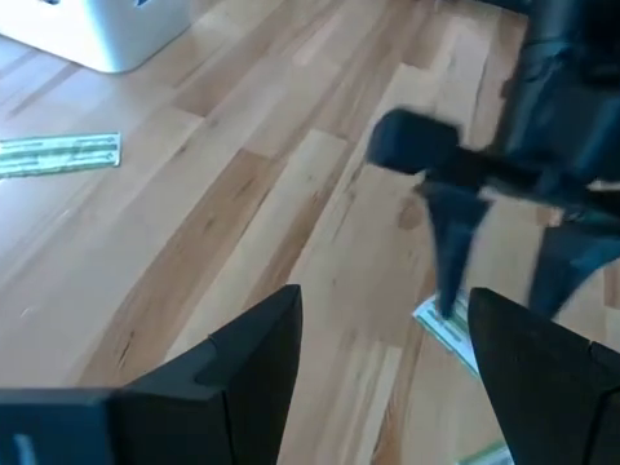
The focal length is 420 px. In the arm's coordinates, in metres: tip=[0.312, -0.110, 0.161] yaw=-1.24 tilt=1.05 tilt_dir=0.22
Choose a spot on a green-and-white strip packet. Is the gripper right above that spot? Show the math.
Green-and-white strip packet: at (58, 154)
Where the gripper would land: (320, 449)
Gap right in the picture ≈ -0.216 m
Gap up in the picture ≈ 0.197 m
Picture right, in the arm's axes = (cos(yaw), sin(yaw)) = (cos(-1.24), sin(-1.24)) = (0.325, -0.946)
Picture up, in the arm's axes = (-sin(yaw), cos(yaw)) = (0.946, 0.325)
Move = gap right * picture right + gap up * picture up = -0.216 * (0.325, -0.946) + 0.197 * (0.946, 0.325) = (0.116, 0.268) m
New position = tip + move = (0.312, -0.110) + (0.116, 0.268) = (0.428, 0.158) m
Distance to move = sqrt(0.116^2 + 0.268^2) = 0.292 m
Lined up (within 0.02 m)? 0.292 >= 0.02, so no
